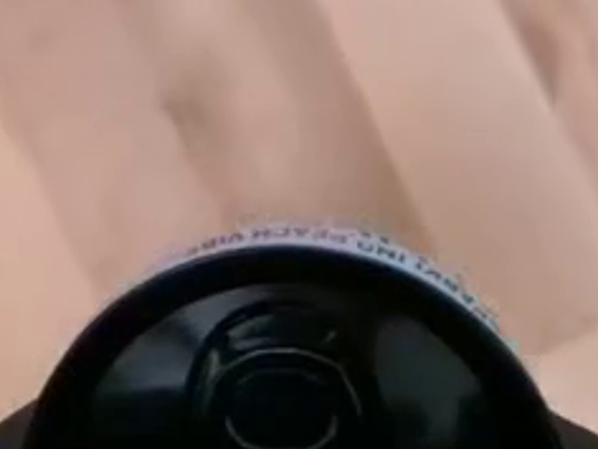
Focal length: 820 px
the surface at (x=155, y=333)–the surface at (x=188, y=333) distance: 0.3 cm
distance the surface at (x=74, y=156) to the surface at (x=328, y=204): 7.6 cm
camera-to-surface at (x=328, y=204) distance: 23.3 cm
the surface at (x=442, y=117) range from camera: 22.8 cm
